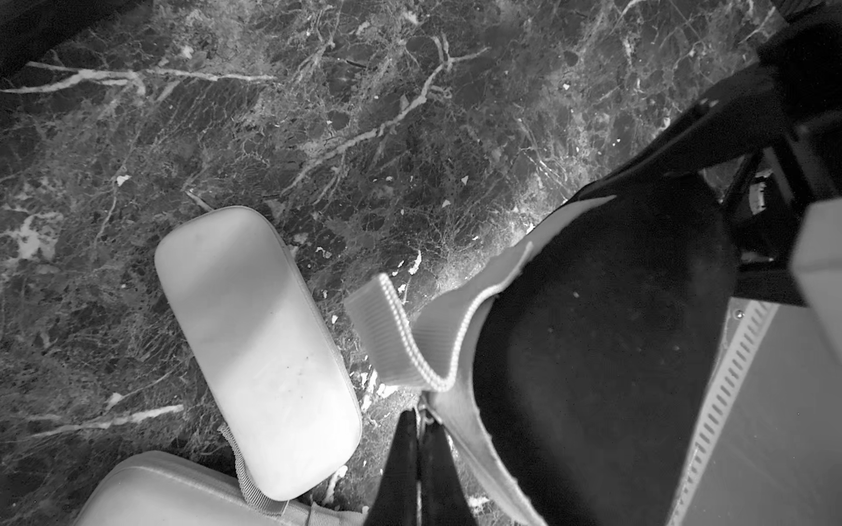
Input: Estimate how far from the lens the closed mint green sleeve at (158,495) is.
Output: 173 mm
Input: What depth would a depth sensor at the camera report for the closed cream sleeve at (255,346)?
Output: 184 mm
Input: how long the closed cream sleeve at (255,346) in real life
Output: 173 mm
